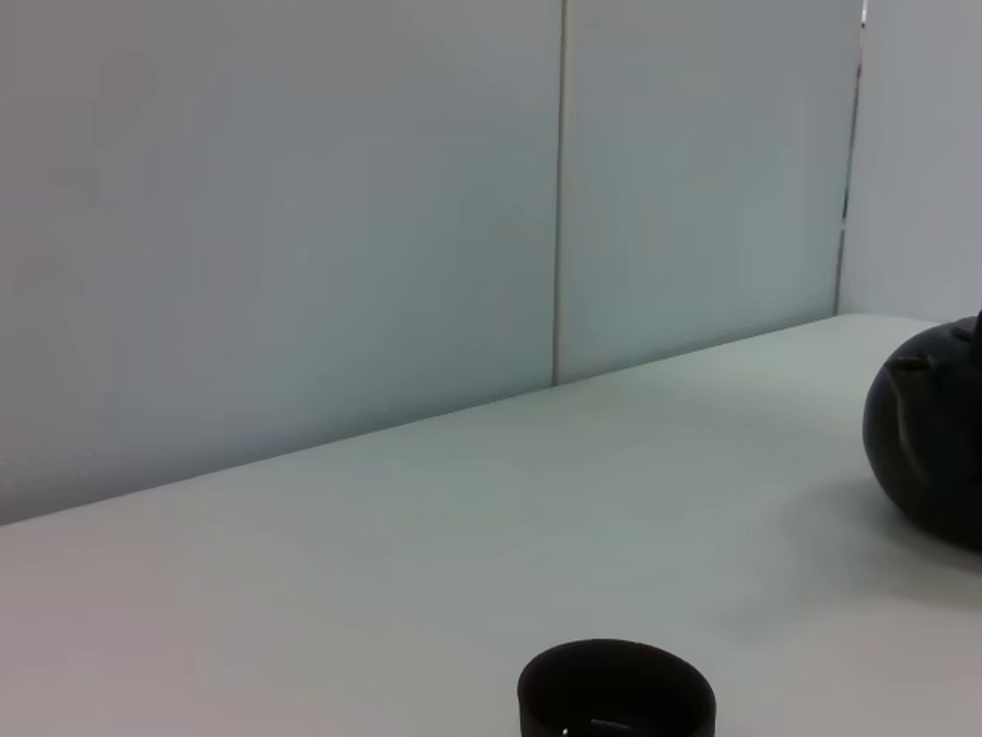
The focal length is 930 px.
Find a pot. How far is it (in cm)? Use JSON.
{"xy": [935, 446], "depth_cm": 36.1}
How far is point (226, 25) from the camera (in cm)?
44.9
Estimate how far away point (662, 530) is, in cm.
41.9
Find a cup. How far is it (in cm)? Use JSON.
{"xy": [614, 696], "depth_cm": 27.3}
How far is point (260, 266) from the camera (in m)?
0.490
